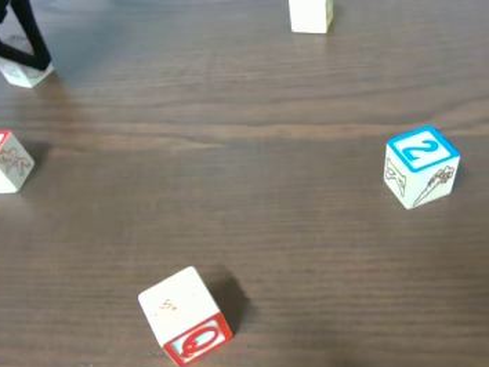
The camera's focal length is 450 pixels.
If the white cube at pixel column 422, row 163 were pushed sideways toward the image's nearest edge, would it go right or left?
Right.
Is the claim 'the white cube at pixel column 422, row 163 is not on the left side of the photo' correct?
Yes.
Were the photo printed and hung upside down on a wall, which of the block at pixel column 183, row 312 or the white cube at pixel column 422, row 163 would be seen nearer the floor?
The white cube.
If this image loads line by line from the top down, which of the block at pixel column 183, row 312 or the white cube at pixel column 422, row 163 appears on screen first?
The white cube.
